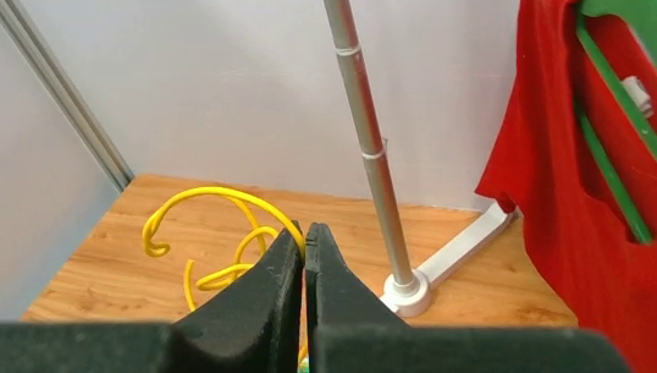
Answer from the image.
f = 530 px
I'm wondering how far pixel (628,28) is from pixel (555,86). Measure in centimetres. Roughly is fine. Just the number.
9
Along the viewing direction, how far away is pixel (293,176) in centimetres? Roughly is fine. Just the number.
86
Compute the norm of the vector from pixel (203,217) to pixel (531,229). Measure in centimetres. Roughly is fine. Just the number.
54
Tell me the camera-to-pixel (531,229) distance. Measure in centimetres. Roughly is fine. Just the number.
56
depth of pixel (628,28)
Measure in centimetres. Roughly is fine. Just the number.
27
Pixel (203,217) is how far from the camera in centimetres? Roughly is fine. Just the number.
89
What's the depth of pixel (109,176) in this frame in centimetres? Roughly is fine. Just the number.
101
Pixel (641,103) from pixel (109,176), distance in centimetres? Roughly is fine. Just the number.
94
